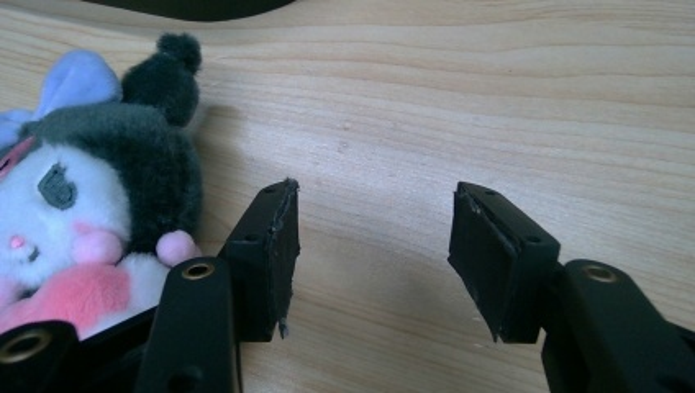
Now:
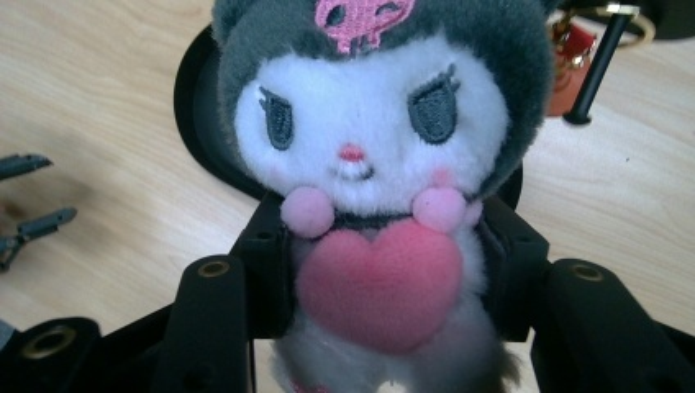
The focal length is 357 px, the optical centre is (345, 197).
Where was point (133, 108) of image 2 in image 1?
out of view
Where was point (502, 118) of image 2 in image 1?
moved
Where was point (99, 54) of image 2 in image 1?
out of view
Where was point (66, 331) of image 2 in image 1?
on the gripper
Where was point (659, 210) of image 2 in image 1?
out of view
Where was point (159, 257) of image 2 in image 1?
out of view
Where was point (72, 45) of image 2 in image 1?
out of view
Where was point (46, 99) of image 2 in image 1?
out of view
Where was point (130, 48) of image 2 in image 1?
out of view
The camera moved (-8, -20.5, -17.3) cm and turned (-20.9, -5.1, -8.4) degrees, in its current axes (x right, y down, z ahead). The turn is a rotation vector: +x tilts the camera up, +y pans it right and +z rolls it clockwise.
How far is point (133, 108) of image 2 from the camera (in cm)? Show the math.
In image 1: out of view, so can't triangulate
Depth by eye ≈ 33.8 cm
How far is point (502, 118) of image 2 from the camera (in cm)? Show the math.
In image 1: it moved, so can't triangulate
Depth by eye ≈ 7.0 cm
